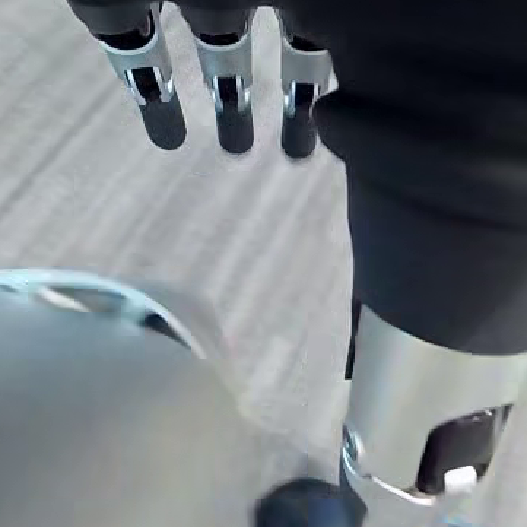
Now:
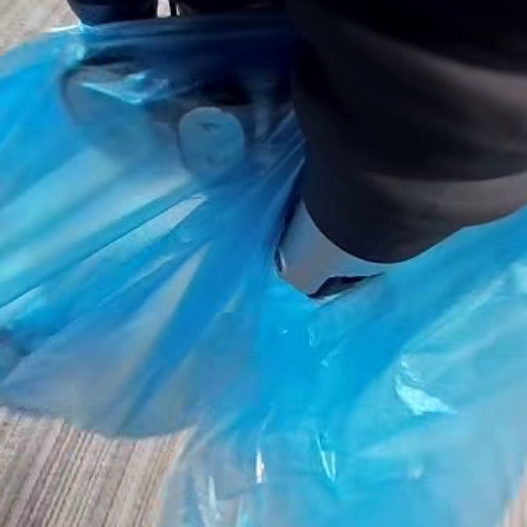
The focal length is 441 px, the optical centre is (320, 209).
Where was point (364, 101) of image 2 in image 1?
on the gripper
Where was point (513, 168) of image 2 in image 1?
on the gripper
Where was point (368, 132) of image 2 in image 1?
on the gripper
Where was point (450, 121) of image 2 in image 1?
on the gripper
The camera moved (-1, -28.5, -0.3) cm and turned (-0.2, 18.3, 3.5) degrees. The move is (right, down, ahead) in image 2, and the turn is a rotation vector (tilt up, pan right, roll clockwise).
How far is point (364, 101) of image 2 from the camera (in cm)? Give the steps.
In image 1: it moves with the camera, so can't triangulate
Depth ~ 6.0 cm
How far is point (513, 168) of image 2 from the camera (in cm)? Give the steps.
In image 1: it moves with the camera, so can't triangulate
Depth ~ 6.9 cm
